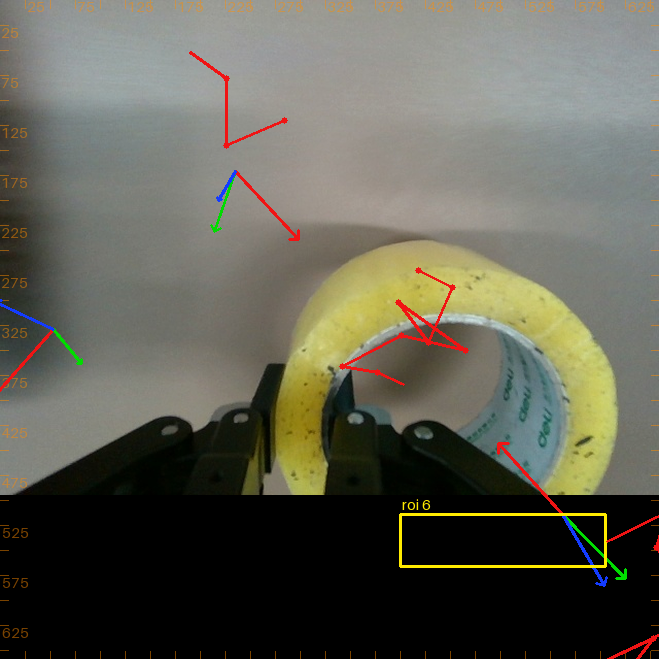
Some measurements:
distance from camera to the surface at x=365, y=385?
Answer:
230 mm
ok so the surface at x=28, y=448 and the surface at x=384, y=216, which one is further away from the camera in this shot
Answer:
the surface at x=28, y=448
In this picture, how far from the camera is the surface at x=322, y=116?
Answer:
186 mm
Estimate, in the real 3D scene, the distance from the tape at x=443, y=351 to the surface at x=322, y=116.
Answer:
140 mm
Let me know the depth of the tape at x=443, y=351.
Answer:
221 mm
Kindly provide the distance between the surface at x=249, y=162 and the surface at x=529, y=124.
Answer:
133 mm
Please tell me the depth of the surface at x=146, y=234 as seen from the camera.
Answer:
207 mm
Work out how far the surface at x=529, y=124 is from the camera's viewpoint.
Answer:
183 mm
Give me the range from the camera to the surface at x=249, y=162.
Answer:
194 mm
